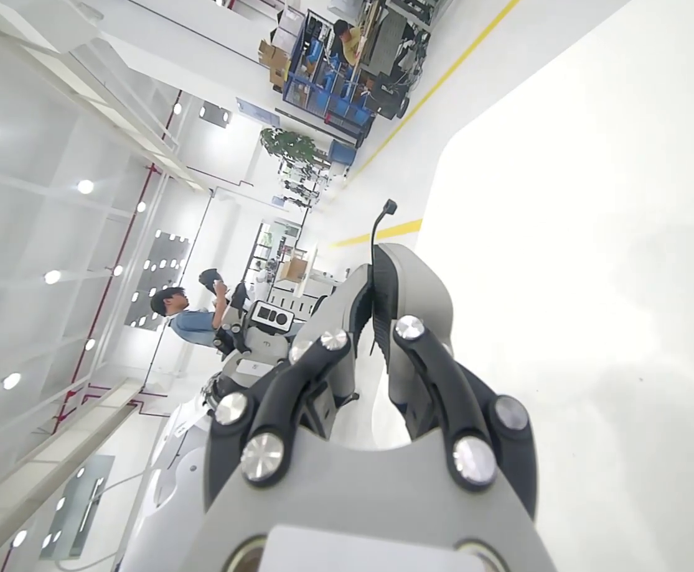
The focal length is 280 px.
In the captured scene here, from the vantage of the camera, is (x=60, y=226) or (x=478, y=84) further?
(x=60, y=226)

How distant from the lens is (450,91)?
83.64 inches

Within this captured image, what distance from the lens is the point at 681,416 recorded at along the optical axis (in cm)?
15.1

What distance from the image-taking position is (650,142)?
0.624 ft

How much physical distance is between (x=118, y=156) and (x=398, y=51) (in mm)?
5309

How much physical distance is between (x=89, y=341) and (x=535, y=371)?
7.820 m

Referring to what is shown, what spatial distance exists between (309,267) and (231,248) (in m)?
4.544

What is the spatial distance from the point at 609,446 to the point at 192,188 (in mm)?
7629

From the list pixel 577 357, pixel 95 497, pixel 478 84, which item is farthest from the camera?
pixel 95 497

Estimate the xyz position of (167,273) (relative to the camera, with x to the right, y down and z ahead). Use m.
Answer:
(-3.899, -0.318, 6.474)

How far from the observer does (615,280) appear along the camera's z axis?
0.196 meters

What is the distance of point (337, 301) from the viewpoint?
0.354 ft

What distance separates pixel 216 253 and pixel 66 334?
2714mm

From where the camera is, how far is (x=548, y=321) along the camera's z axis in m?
0.240

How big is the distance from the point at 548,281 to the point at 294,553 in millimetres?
287

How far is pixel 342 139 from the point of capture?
15.515 feet

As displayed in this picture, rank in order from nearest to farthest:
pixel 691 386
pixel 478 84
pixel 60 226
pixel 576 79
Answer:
pixel 691 386
pixel 576 79
pixel 478 84
pixel 60 226

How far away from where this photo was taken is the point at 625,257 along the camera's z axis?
19.2cm

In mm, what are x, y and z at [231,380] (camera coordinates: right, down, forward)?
(-134, 109, 353)

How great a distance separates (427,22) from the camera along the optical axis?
2.959 meters

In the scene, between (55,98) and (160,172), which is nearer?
(55,98)

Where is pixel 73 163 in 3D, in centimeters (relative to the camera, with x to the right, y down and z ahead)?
(-415.8, -190.8, 448.8)

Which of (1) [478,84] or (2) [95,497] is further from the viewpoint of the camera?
(2) [95,497]
